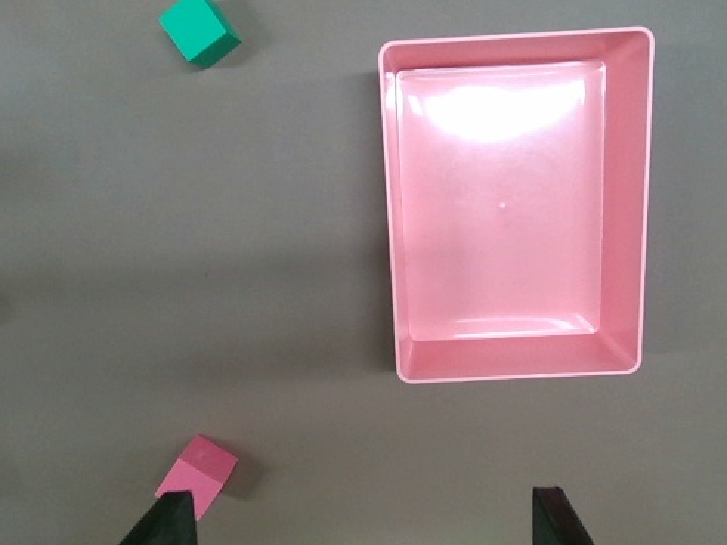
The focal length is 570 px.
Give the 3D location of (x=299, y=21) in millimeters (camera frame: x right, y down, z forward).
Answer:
(-66, -260, 603)

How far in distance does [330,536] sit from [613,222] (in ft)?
1.696

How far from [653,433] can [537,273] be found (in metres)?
0.246

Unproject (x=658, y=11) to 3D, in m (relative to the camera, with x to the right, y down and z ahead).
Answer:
(0.299, -0.266, 0.564)

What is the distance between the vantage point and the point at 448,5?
58.5 centimetres

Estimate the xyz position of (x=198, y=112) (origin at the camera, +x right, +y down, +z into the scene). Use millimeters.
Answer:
(-176, -171, 632)

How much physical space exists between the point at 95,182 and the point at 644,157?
575 mm

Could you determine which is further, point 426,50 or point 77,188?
point 77,188

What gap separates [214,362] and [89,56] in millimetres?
361

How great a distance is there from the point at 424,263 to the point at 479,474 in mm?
273

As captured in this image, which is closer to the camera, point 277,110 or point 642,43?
point 642,43

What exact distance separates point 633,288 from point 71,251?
615 millimetres

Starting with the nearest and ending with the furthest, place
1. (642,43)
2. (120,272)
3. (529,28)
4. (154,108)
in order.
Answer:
(642,43) < (529,28) < (154,108) < (120,272)

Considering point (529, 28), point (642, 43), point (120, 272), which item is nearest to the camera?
point (642, 43)

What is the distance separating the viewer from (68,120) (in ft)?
2.123

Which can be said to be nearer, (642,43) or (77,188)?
(642,43)

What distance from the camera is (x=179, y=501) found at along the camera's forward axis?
144 millimetres

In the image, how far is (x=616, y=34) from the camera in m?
0.494

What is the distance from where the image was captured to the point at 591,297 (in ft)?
2.066

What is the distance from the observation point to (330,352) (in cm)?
67.4

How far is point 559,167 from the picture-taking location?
1.985ft

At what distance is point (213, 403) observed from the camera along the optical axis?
70.2 centimetres

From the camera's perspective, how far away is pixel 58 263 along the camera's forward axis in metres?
0.683
